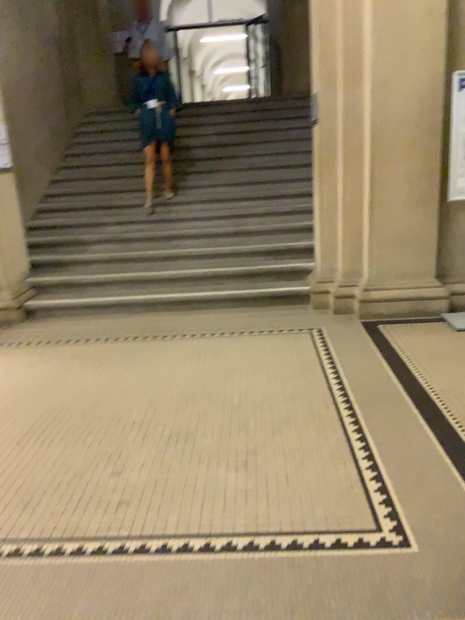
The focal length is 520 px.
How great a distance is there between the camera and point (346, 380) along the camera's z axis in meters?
3.17

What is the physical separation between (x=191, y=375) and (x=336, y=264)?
1.76 meters

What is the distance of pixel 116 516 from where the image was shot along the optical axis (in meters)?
2.08

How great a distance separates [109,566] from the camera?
182 centimetres

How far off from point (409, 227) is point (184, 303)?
7.00ft

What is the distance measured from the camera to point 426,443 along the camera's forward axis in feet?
8.00

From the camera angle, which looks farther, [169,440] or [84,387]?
[84,387]

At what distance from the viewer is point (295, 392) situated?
3.06m

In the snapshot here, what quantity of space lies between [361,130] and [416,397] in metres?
2.23

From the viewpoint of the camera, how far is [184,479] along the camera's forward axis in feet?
7.55

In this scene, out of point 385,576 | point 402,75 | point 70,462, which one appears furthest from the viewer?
point 402,75

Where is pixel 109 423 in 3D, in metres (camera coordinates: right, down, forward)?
(-0.67, 0.66, 2.83)

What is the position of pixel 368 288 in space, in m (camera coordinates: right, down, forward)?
(1.13, -0.12, 4.30)

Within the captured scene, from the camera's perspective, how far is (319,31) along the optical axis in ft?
13.3

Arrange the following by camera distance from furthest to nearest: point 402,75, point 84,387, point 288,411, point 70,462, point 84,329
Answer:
point 84,329, point 402,75, point 84,387, point 288,411, point 70,462

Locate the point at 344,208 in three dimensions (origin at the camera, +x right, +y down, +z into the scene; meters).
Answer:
(0.94, -0.79, 4.33)

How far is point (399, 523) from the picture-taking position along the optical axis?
1.93 meters

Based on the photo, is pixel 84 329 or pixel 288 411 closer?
pixel 288 411

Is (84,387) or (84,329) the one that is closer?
(84,387)

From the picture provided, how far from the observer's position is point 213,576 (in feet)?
5.75

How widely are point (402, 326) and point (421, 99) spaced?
5.63 ft

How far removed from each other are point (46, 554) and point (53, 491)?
36 cm

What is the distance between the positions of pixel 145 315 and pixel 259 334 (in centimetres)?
121
